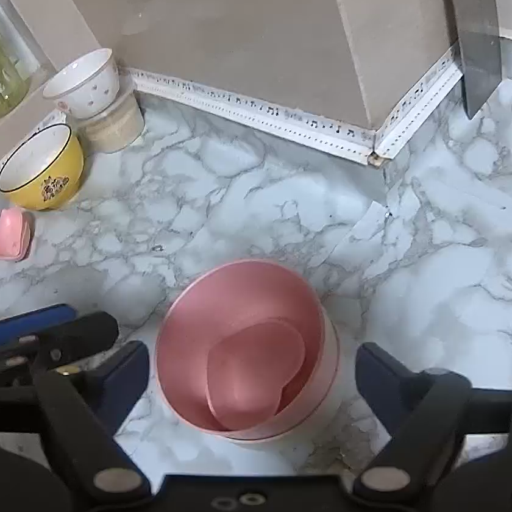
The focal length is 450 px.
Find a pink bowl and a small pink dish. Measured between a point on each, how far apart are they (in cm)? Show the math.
Pink bowl: at (245, 305), depth ≈ 30.1 cm
Small pink dish: at (258, 372), depth ≈ 28.4 cm
Gap in the image plane ≈ 4.3 cm
Depth gap = 30.1 - 28.4 = 1.7 cm
Distance = √(gap in the image plane² + depth gap²) = √(4.3² + 1.7²) = 4.6 cm
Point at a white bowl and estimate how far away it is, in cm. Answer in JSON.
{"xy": [85, 86], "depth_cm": 51.7}
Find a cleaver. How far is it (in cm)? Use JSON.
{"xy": [477, 30], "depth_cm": 37.2}
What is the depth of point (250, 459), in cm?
29.7
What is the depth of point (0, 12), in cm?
56.6
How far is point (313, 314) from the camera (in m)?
0.260
